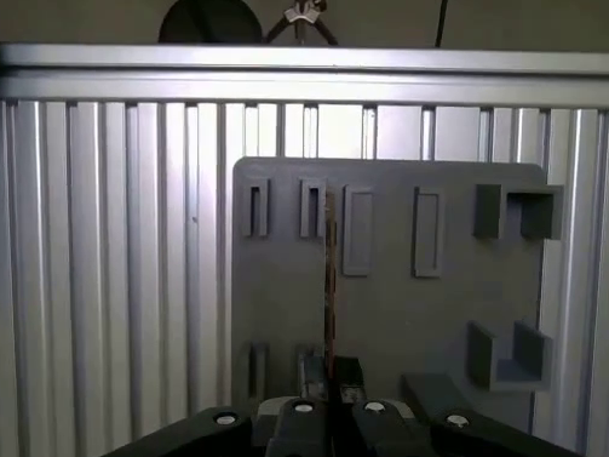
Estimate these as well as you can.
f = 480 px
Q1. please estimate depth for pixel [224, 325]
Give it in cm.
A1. 32.8

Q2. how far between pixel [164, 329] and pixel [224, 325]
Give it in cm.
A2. 4.2

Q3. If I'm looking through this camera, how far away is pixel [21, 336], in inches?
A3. 12.8

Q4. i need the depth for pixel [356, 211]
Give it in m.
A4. 0.308

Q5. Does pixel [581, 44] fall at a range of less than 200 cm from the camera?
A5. Yes.

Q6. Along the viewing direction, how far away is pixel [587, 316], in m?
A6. 0.338

